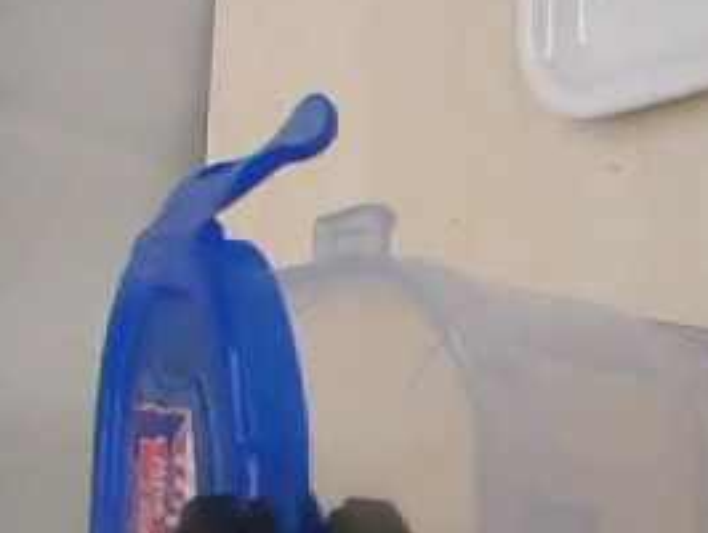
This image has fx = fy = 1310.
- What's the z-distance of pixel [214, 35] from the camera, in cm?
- Estimated at 57.6cm.
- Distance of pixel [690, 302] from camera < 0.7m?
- yes
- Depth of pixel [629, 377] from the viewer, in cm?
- It's about 17.1cm away.
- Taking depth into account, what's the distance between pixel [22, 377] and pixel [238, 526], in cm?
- About 42.8cm, straight-line.
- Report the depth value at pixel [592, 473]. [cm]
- Looks like 15.6cm.
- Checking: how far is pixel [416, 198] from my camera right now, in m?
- About 0.441m from the camera.
